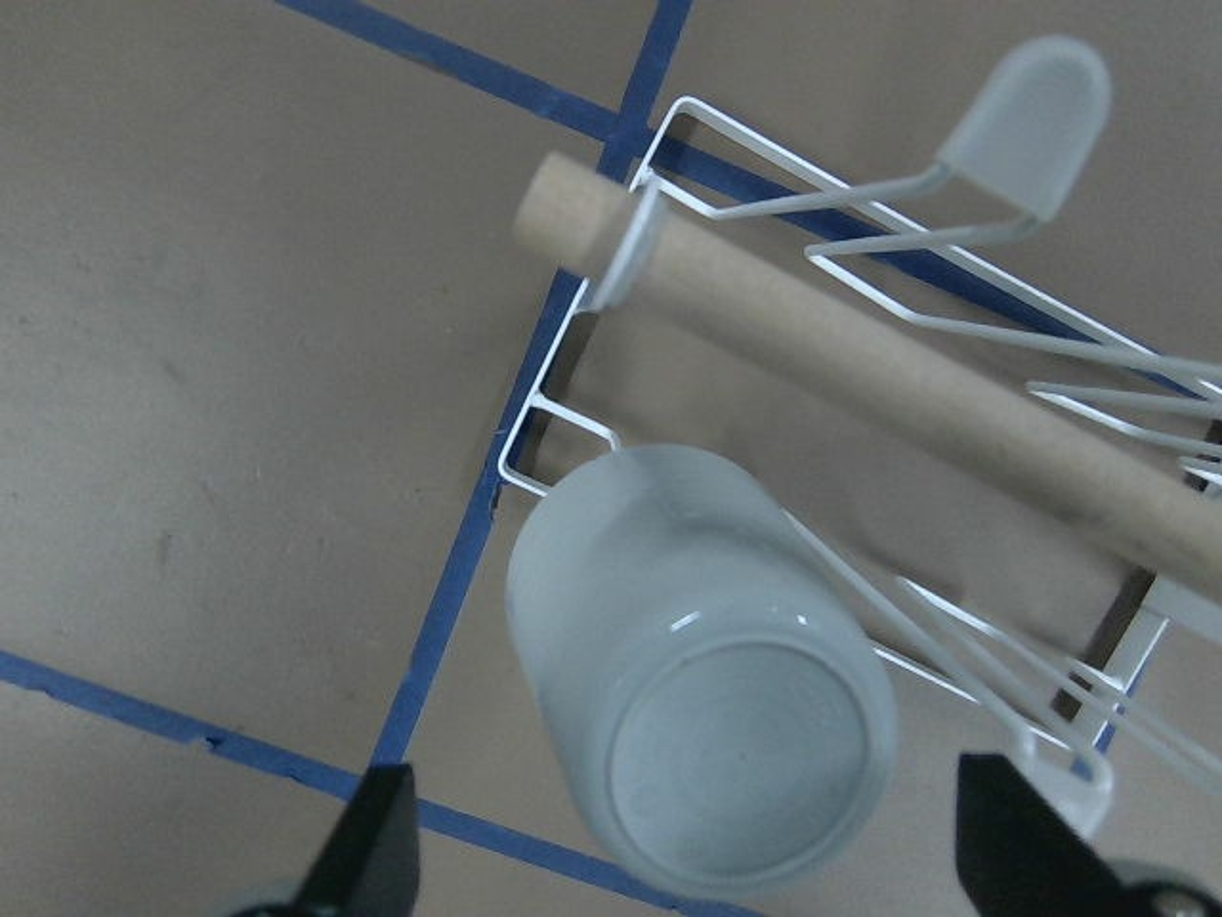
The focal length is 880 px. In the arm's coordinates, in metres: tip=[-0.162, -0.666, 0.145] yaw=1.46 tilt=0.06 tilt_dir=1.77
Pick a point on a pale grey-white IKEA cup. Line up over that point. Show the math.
Pale grey-white IKEA cup: at (699, 728)
Going straight down, the gripper lands at: (681, 784)
Offset right in the picture ≈ 0.000 m
Offset up in the picture ≈ 0.017 m
Picture right, in the arm's axes = (cos(yaw), sin(yaw)) = (cos(1.46), sin(1.46)) = (0.111, 0.994)
Picture up, in the arm's axes = (-sin(yaw), cos(yaw)) = (-0.994, 0.111)
Move = offset right × picture right + offset up × picture up = 0.000 × (0.111, 0.994) + 0.017 × (-0.994, 0.111) = (-0.017, 0.002) m
Goal = tip + move = (-0.162, -0.666) + (-0.017, 0.002) = (-0.179, -0.664) m
Distance to move = √((-0.017)² + 0.002²) = 0.017 m
Already lined up (within 0.02 m)? 0.017 < 0.02, so yes
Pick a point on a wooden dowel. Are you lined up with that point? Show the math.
Wooden dowel: at (860, 363)
Going straight down, the gripper lands at: (681, 784)
Offset right in the picture ≈ 0.020 m
Offset up in the picture ≈ 0.075 m
Picture right, in the arm's axes = (cos(yaw), sin(yaw)) = (cos(1.46), sin(1.46)) = (0.111, 0.994)
Picture up, in the arm's axes = (-sin(yaw), cos(yaw)) = (-0.994, 0.111)
Move = offset right × picture right + offset up × picture up = 0.020 × (0.111, 0.994) + 0.075 × (-0.994, 0.111) = (-0.072, 0.028) m
Goal = tip + move = (-0.162, -0.666) + (-0.072, 0.028) = (-0.234, -0.638) m
Distance to move = √((-0.072)² + 0.028²) = 0.077 m
Lined up (within 0.02 m)? 0.077 ≥ 0.02, so no
